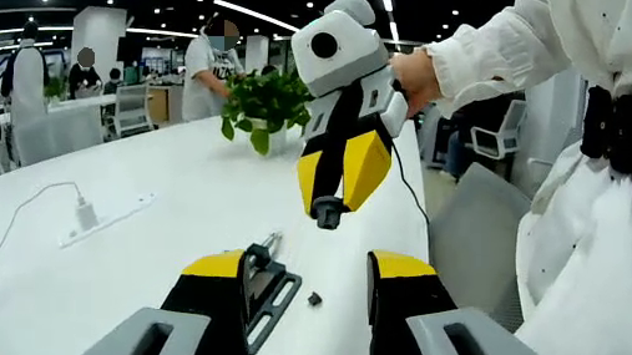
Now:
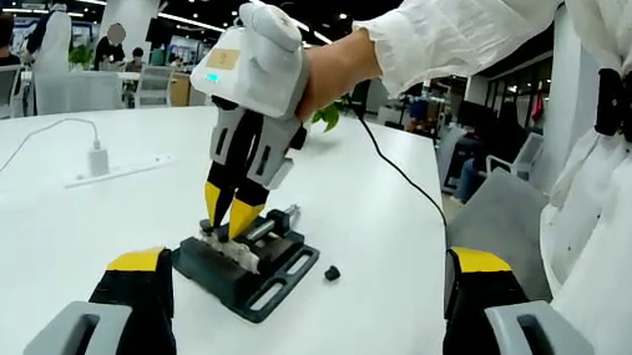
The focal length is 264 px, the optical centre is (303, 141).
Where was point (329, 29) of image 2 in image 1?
[298, 19]
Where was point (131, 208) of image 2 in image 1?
[125, 259]
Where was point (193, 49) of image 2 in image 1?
[166, 58]
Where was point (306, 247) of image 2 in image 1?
[288, 274]
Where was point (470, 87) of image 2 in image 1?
hidden
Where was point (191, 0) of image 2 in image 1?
[157, 11]
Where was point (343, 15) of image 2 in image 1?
[310, 4]
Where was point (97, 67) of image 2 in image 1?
[74, 95]
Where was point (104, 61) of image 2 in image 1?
[79, 88]
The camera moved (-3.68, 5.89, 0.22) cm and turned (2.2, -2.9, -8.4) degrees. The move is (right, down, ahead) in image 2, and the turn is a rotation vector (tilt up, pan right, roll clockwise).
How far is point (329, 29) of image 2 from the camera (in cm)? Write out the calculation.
Same point in image 1: (298, 19)
Lens distortion: too large to triangulate
Depth ~ 575.4 cm
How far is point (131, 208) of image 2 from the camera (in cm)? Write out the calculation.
Same point in image 1: (125, 259)
Lens distortion: too large to triangulate
Depth ~ 33.0 cm
